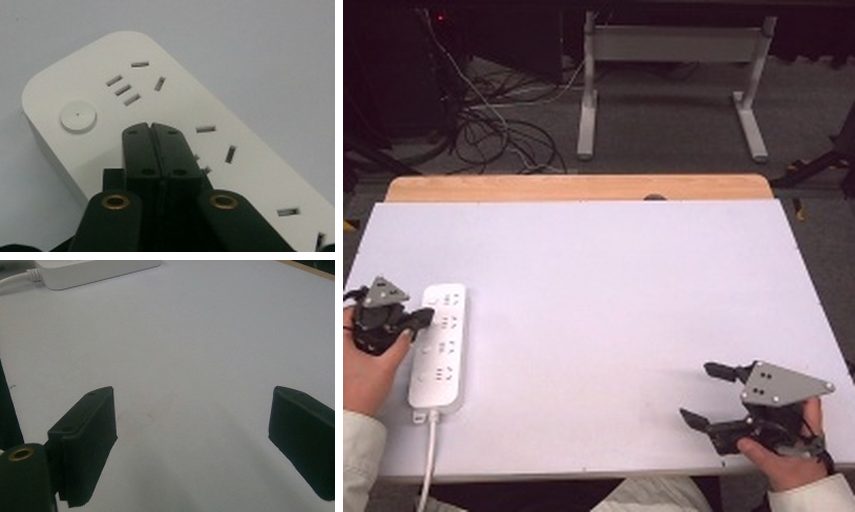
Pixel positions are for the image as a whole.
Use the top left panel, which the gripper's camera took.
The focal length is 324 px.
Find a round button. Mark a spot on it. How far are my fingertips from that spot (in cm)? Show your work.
Where the fingertips would meet: at (155, 172), depth ≈ 11.2 cm
Round button: at (78, 116), depth ≈ 12.7 cm
Forward = object depth - fingertip depth = 12.7 - 11.2 = 1.5 cm
Right of the fingertips ≈ -2.9 cm
Down from the fingertips ≈ -2.2 cm
Total distance = √(forward² + right² + down²) = √(1.5² + (-2.9)² + (-2.2)²) = 3.9 cm
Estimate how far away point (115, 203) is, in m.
0.08
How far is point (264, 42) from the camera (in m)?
0.19
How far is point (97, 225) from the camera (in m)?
0.07
